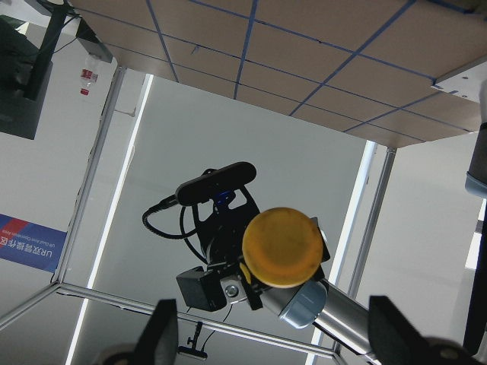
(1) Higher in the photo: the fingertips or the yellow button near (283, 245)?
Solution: The yellow button near (283, 245) is higher in the photo.
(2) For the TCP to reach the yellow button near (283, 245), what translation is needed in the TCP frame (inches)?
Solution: Estimate: 0 inches to the right, 1 inch up and 0 inches forward.
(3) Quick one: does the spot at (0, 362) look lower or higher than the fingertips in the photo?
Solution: The spot at (0, 362) is lower in the photo.
